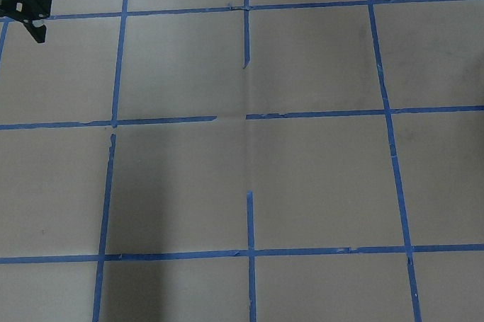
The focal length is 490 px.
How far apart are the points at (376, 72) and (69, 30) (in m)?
0.60
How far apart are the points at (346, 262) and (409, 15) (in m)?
0.49
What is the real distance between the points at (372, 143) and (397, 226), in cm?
14.5
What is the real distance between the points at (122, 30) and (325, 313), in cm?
63.9
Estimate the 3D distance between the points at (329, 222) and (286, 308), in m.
0.15
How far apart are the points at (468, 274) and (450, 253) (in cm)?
4.0
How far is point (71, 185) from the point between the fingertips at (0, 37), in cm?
37.2
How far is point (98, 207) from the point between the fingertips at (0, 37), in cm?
37.4
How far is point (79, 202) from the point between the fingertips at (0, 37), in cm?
37.4
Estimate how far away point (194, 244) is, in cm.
79.6
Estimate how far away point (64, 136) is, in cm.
89.7
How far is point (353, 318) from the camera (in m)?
0.74
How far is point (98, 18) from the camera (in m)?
0.99
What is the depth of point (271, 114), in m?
0.88
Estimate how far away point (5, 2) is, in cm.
47.3
